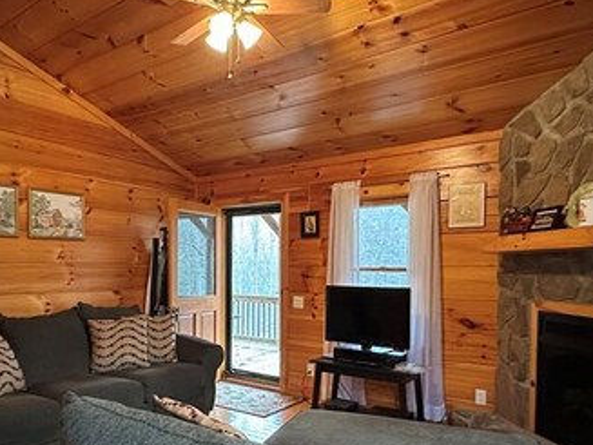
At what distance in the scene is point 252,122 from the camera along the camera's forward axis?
4.23m

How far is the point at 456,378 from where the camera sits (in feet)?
12.3

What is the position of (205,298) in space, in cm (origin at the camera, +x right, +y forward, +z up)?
(-103, 505, -88)

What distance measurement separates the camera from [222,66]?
11.7 ft

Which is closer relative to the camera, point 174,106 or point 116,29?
point 116,29

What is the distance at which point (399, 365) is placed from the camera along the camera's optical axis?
3.71m

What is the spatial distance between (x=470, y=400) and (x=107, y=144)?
3924mm

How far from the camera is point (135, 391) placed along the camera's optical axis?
3005 mm

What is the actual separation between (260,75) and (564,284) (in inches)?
98.2

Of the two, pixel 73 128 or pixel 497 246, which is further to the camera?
pixel 73 128

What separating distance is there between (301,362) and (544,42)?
318cm

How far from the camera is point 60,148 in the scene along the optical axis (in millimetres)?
4052

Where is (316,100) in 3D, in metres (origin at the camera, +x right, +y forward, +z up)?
(0.13, 3.81, 0.92)

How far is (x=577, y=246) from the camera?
104 inches

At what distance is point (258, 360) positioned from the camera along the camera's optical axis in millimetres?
5835

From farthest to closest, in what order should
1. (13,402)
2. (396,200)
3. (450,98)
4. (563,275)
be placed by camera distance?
1. (396,200)
2. (450,98)
3. (563,275)
4. (13,402)

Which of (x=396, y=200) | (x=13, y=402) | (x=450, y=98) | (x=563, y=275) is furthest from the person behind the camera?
(x=396, y=200)

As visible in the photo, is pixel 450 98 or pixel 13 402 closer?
pixel 13 402

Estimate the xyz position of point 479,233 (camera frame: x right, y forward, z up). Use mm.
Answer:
(1405, 3777, -119)

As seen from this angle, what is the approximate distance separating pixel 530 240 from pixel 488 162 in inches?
37.3

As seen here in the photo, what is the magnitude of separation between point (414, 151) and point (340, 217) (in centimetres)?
82

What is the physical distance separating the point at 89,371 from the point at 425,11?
3298 mm

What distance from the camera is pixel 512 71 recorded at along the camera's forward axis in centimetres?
322
